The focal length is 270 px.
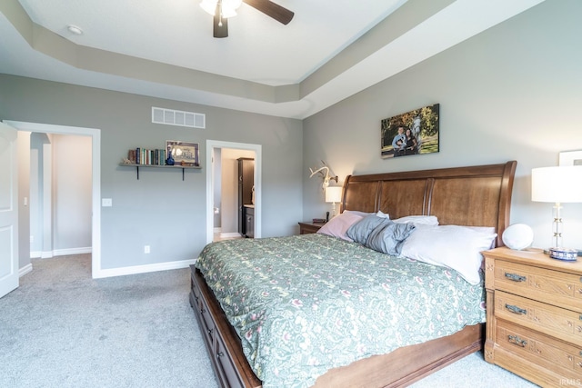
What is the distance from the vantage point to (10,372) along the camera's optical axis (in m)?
1.85

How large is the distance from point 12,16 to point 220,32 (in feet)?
6.14

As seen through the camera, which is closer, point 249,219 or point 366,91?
point 366,91

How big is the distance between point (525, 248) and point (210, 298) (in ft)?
8.06

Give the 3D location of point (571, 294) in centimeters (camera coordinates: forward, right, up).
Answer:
(157, 164, -59)

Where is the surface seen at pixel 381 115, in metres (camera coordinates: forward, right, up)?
(3.49, 1.18, 1.02)

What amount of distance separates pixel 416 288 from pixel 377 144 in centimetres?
230

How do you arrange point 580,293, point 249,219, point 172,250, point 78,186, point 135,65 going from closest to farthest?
1. point 580,293
2. point 135,65
3. point 172,250
4. point 78,186
5. point 249,219

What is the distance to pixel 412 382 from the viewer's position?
1694 mm

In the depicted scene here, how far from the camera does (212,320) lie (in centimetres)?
187

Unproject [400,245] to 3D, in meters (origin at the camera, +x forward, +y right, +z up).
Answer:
(2.35, 0.97, -0.46)

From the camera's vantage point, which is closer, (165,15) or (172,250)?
(165,15)

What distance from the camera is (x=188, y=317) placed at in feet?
8.68

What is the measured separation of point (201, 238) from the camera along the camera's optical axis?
14.8 ft

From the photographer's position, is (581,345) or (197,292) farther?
(197,292)

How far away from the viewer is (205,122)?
14.6ft

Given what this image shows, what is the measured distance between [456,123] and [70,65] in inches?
169

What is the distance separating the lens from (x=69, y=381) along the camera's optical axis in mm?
1771

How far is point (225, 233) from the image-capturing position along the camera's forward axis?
7406mm

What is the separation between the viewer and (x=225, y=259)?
2184 mm

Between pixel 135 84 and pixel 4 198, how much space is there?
2059mm

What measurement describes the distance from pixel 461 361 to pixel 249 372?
1658 mm

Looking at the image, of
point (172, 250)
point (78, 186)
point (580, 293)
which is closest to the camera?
point (580, 293)
